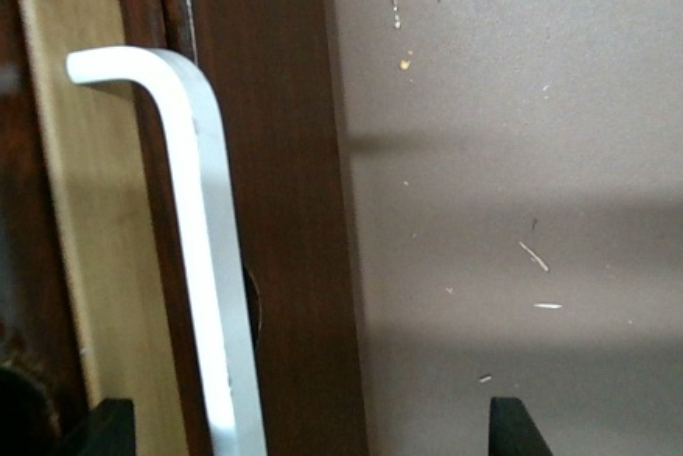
is the white U-shaped metal handle at (x=215, y=318) more right than the gripper fingers
True or false?
false
In the wrist camera image, does the gripper need to move up or down to point straight at the white U-shaped metal handle at (x=215, y=318)?
up
